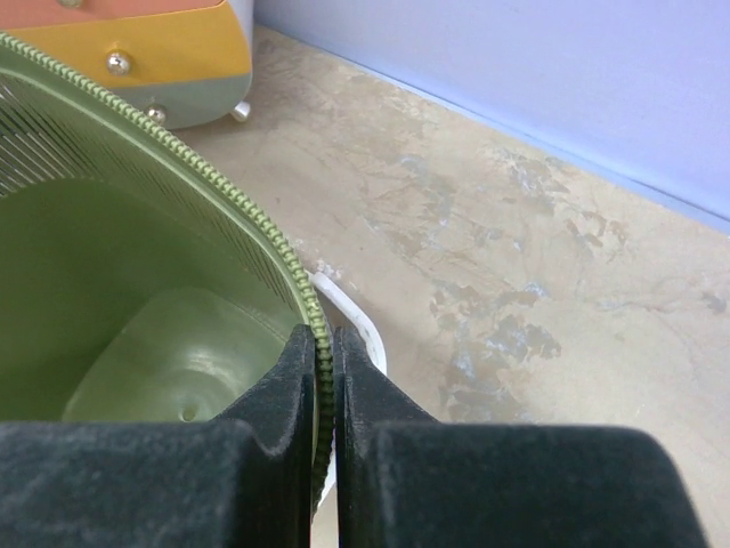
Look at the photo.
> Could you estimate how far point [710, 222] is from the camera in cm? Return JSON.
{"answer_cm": 50.1}
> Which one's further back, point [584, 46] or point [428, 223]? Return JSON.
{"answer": "point [428, 223]"}
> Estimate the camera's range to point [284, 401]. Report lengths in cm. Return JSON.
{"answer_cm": 8.6}
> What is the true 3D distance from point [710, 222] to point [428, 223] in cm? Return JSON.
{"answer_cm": 27.2}
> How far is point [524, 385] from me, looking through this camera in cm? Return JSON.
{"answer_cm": 46.3}
